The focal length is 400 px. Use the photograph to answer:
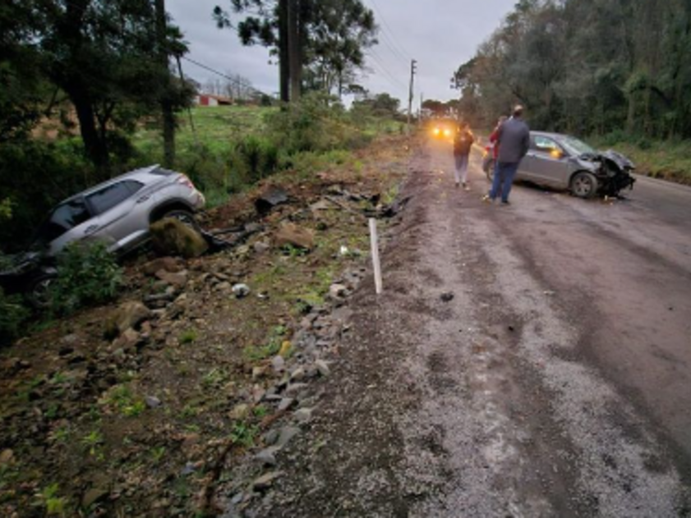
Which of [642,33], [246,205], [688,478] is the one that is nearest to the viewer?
[688,478]

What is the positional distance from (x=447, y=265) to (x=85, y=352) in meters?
4.92

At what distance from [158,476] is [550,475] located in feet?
8.93

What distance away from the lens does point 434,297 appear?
4687mm

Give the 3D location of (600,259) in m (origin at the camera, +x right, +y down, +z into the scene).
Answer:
(3.76, 0.01, 5.73)

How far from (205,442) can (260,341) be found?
152 centimetres

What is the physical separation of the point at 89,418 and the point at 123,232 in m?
5.47

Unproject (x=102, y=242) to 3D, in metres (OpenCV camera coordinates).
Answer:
(-4.54, -0.31, 7.65)

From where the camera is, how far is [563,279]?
199 inches

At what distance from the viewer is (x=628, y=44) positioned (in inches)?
1083

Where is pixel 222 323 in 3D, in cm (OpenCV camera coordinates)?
(-157, 83, 517)

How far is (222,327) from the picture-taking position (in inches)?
200

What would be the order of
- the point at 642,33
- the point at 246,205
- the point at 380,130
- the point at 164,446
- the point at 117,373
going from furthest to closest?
the point at 380,130 > the point at 642,33 > the point at 246,205 > the point at 117,373 > the point at 164,446

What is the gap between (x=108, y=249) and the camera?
8.03 metres

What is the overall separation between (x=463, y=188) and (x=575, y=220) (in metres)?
3.63

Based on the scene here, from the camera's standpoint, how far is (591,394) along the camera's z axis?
9.88 ft

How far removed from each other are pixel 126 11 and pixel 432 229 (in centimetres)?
1312

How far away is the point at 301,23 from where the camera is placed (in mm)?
22776

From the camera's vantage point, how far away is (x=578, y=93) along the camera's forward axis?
2994cm

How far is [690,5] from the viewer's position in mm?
19495

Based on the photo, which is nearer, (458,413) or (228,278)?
(458,413)

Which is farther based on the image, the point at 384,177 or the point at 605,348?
the point at 384,177

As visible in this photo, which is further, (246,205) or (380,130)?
(380,130)
